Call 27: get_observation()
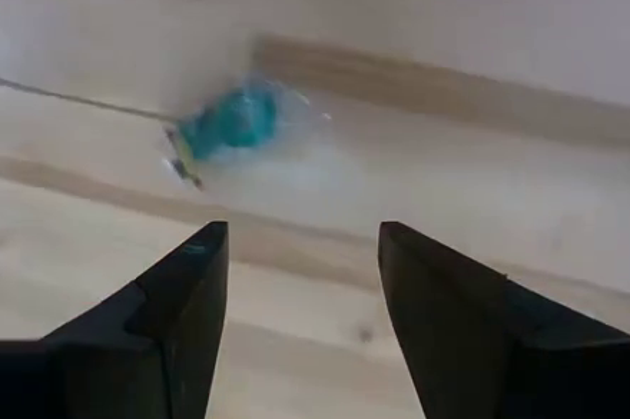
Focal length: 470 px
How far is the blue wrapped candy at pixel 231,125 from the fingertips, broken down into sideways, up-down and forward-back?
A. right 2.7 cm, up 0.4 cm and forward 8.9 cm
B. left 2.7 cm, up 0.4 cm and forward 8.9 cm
B
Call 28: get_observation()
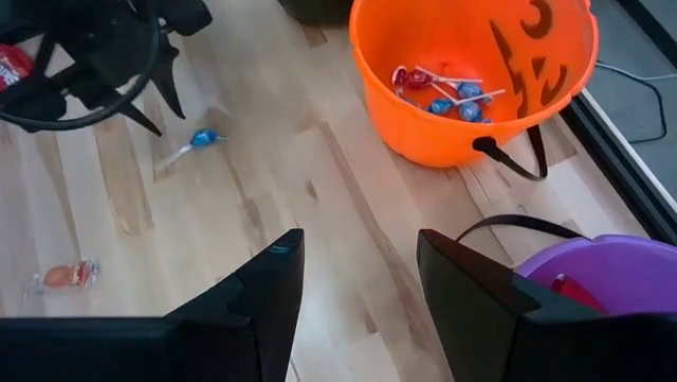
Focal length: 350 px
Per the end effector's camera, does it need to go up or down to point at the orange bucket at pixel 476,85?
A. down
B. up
B
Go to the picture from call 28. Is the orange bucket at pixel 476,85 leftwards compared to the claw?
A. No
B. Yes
A
